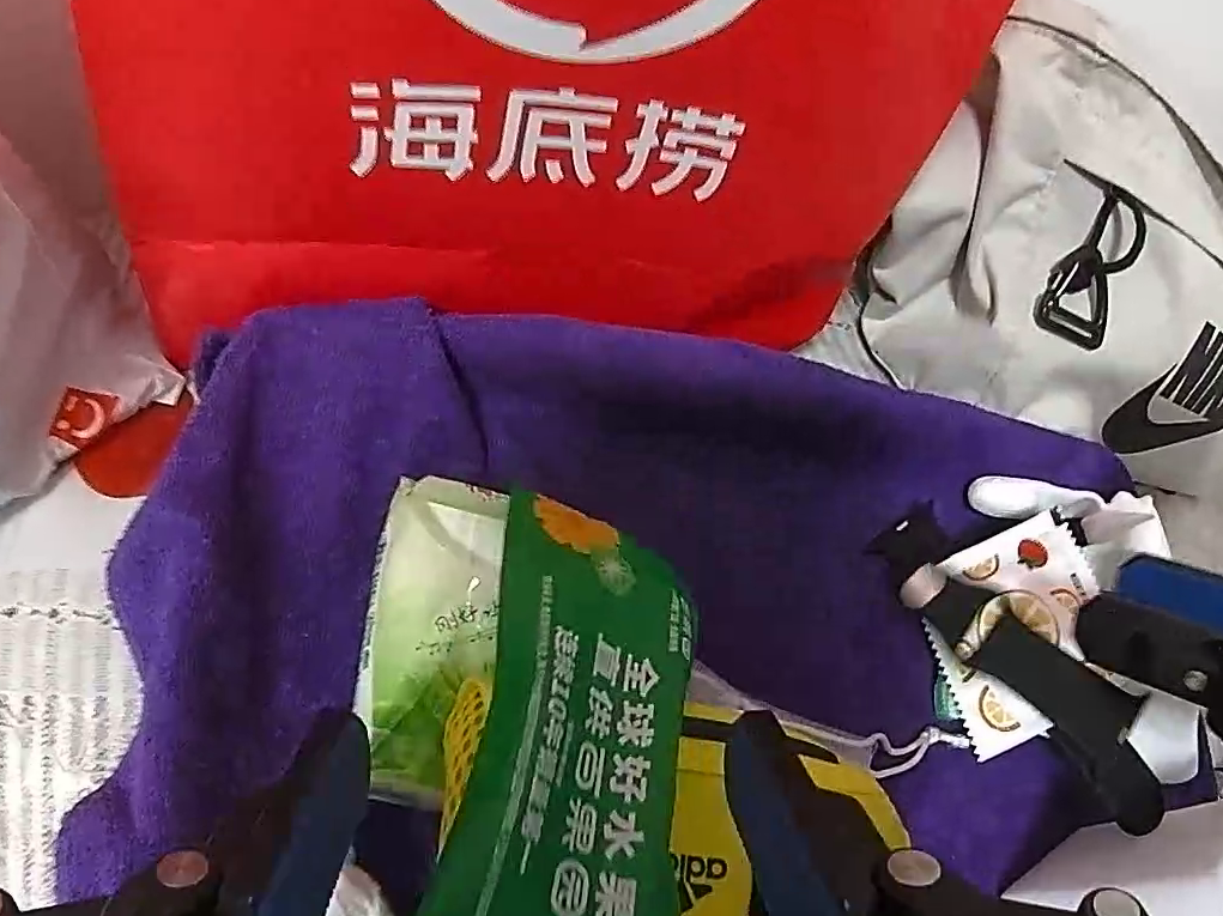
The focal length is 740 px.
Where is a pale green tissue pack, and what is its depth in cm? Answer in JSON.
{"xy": [429, 626], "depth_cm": 16.0}
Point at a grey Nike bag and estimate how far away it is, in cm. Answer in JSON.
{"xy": [1124, 302], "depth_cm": 20.7}
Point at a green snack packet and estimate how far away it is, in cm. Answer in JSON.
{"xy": [559, 805], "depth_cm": 12.6}
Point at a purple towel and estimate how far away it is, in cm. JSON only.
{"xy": [679, 448], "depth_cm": 22.3}
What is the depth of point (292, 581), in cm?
17.1
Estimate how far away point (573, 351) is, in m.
0.203
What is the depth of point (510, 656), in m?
0.137
